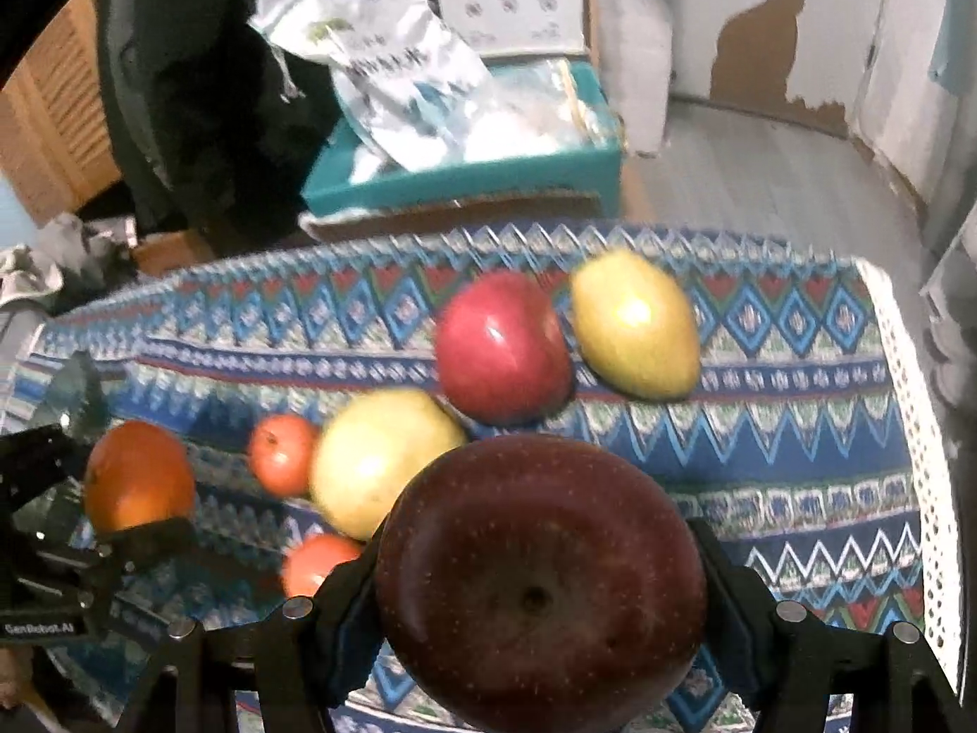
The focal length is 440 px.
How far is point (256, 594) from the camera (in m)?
0.192
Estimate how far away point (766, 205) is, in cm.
86.0
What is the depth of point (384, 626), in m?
0.076
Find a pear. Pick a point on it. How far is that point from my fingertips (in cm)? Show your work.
Where the fingertips would meet: at (548, 531), depth ~ 12.9 cm
Pear: at (632, 316), depth ~ 19.4 cm
Ahead = object depth - fingertip depth = 19.4 - 12.9 = 6.5 cm
Right of the fingertips ~ 3.9 cm
Down from the fingertips ~ -8.0 cm
Distance = sqrt(ahead**2 + right**2 + down**2) = sqrt(6.5**2 + 3.9**2 + (-8.0)**2) = 11.0 cm
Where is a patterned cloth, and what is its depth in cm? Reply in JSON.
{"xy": [788, 447], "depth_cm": 20.9}
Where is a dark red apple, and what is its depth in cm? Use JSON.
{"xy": [542, 577], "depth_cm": 6.9}
